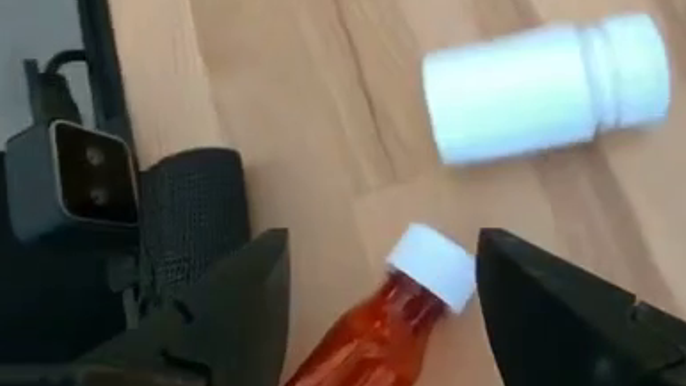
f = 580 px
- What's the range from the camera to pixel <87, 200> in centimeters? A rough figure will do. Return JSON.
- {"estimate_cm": 22}
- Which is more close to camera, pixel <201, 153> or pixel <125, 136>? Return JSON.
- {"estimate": "pixel <201, 153>"}
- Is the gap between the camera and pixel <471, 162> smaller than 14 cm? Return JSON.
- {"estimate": false}
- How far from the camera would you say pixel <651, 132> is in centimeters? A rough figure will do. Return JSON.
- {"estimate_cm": 20}
